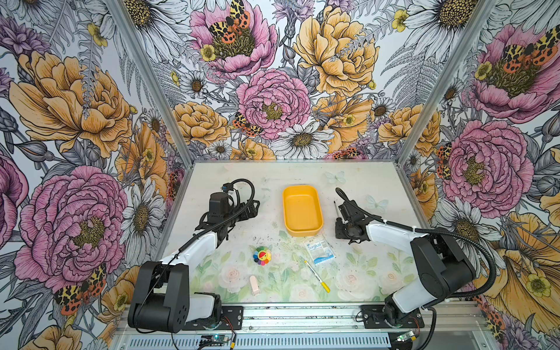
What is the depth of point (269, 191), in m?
1.109
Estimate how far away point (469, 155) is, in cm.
81.6
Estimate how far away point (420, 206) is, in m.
1.106
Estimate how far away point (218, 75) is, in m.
0.919
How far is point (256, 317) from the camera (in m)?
0.768
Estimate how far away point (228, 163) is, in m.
1.246
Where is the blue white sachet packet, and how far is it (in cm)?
(320, 252), 90.5 cm
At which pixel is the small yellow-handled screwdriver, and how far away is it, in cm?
(325, 287), 81.6 cm
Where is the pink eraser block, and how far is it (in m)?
(253, 281), 0.805 m
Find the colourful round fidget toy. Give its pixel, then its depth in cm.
(262, 255), 88.1 cm
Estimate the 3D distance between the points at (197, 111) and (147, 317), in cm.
86.8
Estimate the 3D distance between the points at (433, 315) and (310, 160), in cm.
87.1
